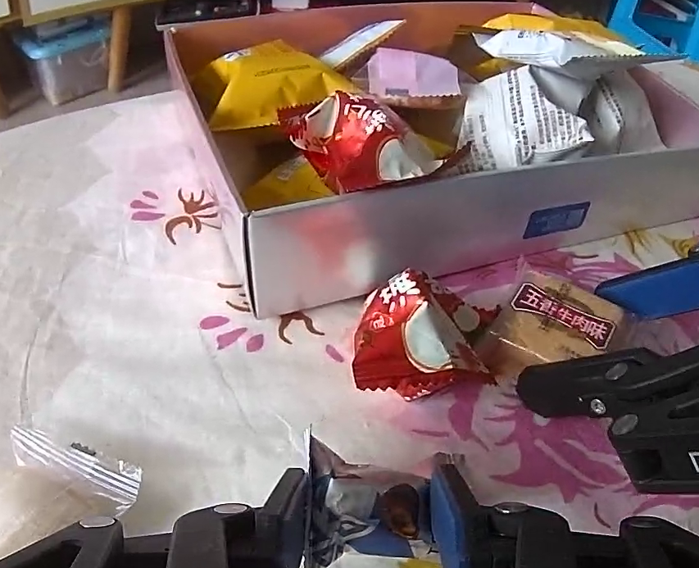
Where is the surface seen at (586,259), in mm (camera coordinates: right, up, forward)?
(101, 12, 248)

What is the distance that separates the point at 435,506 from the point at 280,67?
201 mm

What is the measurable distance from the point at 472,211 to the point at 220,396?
0.357ft

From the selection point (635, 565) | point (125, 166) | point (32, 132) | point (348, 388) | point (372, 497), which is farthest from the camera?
point (32, 132)

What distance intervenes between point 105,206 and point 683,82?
0.444 m

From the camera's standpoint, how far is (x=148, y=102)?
0.342 meters

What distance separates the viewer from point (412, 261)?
22.3cm

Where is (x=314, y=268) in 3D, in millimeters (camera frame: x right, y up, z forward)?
(-12, 5, 208)

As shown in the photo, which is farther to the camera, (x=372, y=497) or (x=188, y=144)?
(x=188, y=144)

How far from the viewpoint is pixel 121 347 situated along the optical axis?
0.209m

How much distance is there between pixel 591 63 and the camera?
229mm

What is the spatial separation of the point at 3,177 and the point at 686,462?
0.322 meters

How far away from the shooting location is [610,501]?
16.8 centimetres

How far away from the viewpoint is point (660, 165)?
9.45 inches

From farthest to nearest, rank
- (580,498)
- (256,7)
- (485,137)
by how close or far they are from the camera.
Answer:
(256,7) → (485,137) → (580,498)

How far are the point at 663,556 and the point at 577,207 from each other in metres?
0.181

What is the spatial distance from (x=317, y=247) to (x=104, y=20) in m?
1.006

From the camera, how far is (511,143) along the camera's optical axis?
0.796 feet

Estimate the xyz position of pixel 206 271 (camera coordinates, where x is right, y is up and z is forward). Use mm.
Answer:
(-57, 5, 238)

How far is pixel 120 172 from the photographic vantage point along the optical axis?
0.947ft

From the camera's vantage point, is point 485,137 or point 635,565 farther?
point 485,137

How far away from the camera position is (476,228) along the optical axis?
8.80 inches
